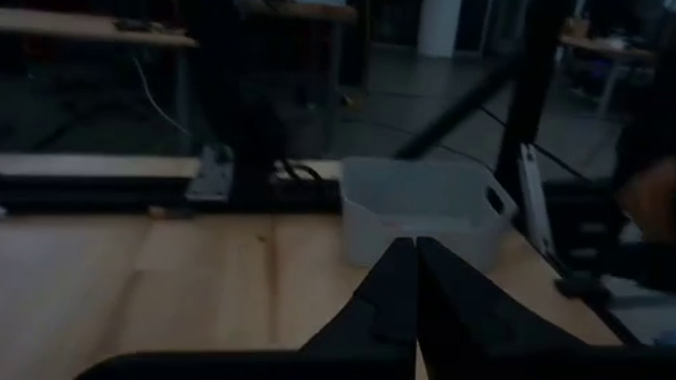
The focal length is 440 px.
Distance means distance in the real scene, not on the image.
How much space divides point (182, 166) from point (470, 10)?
5049mm

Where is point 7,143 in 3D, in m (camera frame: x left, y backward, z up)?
(1.934, -2.724, 0.276)

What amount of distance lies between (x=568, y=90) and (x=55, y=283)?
16.262 feet

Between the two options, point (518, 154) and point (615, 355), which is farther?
point (518, 154)

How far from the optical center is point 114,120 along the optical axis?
10.445 ft

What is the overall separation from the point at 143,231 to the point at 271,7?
6.851 ft

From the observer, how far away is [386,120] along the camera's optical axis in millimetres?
3692

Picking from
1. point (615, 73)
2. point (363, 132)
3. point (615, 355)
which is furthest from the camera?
point (615, 73)

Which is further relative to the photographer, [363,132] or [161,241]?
[363,132]

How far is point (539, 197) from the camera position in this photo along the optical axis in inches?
22.09

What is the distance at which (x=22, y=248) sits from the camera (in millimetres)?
488

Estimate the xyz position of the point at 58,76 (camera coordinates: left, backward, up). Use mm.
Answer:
(2042, -3361, 841)

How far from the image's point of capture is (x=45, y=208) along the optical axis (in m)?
0.552

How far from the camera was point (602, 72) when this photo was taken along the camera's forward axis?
4058mm

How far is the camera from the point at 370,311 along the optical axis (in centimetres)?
6.8

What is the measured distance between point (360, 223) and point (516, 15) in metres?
5.355

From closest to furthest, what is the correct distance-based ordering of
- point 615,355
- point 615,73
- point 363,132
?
1. point 615,355
2. point 363,132
3. point 615,73

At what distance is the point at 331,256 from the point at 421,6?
5016 mm

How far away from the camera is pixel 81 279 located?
1.473ft

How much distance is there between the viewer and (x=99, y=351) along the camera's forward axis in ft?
1.210

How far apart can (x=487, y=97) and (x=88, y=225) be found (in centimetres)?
51.6

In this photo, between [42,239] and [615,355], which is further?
[42,239]

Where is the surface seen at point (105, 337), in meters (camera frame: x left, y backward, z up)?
(0.192, -0.382, -0.123)
